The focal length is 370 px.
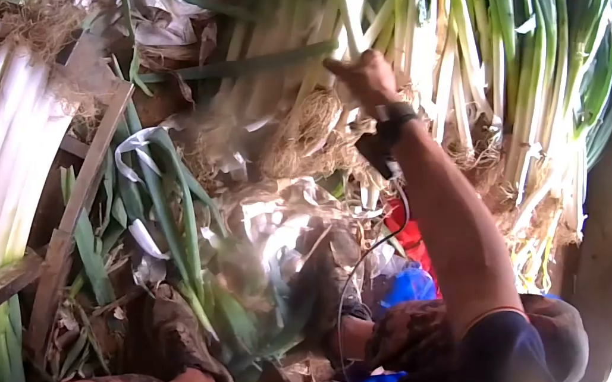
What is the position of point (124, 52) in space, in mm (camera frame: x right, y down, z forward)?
(-324, -252, 570)

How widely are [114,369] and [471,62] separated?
912 mm

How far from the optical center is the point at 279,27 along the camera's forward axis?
61.5 cm

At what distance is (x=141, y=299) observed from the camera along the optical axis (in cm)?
61.1

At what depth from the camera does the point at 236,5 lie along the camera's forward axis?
24.41 inches

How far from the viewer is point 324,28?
583 millimetres

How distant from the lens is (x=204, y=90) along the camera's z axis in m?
0.618

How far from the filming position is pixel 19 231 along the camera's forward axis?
34.6 centimetres

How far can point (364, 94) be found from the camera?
470 millimetres

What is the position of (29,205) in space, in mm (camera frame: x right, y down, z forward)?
(-337, 26, 356)

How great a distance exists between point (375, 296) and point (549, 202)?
0.465 meters

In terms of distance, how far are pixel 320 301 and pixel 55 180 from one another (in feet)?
1.762

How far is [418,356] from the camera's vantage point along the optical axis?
430 millimetres

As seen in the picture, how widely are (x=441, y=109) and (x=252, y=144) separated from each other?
0.349 m

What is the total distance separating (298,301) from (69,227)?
1.392ft

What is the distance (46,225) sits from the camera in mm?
550

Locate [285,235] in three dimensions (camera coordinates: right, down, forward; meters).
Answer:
(-0.036, 0.080, 0.661)

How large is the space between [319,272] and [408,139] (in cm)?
34.7
